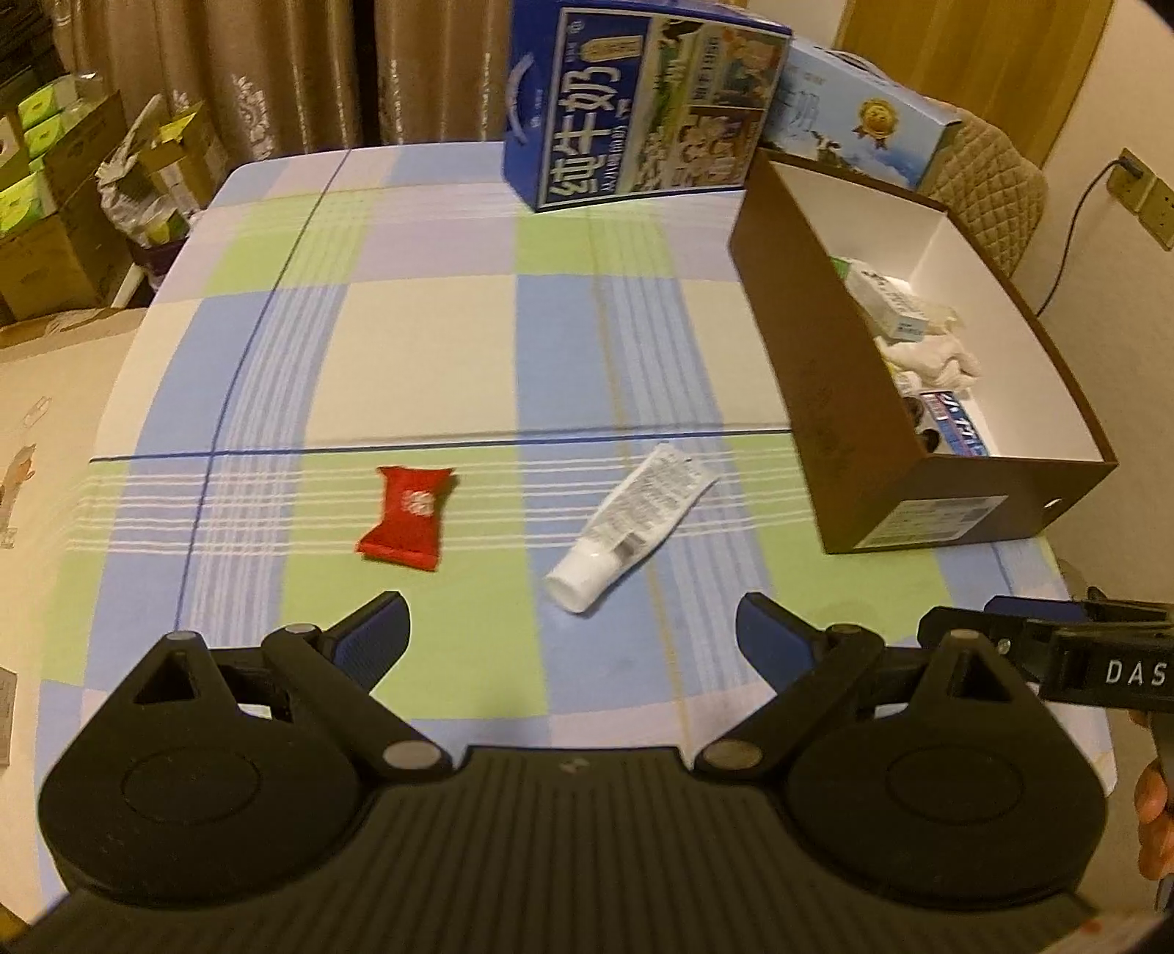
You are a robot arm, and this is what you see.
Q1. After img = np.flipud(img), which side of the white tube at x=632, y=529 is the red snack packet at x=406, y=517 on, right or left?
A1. Left.

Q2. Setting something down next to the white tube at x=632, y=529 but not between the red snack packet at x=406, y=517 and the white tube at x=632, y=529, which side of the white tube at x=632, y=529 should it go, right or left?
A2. Right.

